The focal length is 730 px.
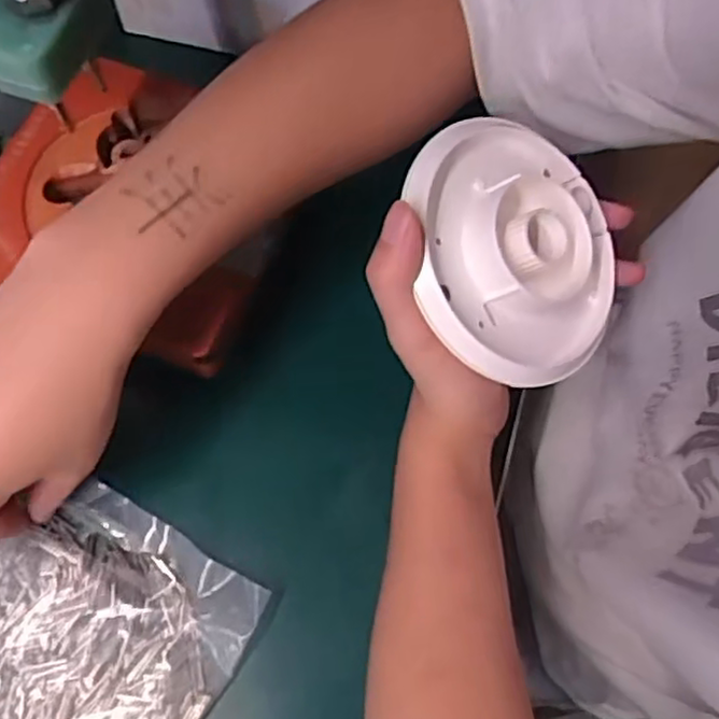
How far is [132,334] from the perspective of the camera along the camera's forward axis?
0.292m

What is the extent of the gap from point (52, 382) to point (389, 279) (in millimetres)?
139

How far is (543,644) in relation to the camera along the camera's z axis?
540 millimetres

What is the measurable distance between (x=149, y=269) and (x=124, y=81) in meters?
0.194

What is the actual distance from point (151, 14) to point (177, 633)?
1.275 feet

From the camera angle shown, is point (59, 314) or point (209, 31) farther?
point (209, 31)

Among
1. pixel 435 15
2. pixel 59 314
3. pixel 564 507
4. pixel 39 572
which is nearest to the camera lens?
pixel 59 314

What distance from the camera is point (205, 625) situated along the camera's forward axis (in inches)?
13.88

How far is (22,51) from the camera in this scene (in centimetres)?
29.1

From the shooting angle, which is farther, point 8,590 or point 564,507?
point 564,507

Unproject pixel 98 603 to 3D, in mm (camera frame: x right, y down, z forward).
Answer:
(-126, 118, 354)

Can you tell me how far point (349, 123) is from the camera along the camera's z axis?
315 millimetres

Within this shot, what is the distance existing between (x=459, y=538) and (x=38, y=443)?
183 millimetres

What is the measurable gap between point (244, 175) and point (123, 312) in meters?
0.074

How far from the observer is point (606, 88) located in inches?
13.31

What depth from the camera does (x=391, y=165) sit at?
368 millimetres

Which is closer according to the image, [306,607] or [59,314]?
[59,314]

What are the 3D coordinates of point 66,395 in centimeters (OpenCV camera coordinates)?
(-11.5, 1.4, 28.6)

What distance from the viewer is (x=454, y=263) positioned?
32.9cm

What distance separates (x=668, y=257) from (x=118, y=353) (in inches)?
13.14

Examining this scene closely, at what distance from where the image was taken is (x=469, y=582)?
12.63 inches

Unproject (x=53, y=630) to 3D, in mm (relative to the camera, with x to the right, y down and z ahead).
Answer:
(-147, 130, 353)

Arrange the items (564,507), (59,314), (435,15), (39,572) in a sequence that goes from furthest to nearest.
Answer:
(564,507) > (39,572) > (435,15) > (59,314)
